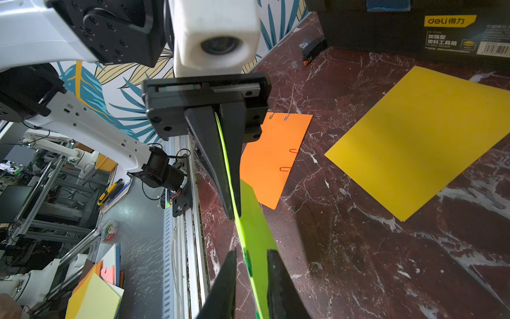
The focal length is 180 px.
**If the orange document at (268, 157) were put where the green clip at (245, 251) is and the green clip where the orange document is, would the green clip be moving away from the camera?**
yes

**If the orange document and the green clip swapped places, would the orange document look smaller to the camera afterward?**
no

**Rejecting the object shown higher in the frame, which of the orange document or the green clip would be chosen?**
the green clip

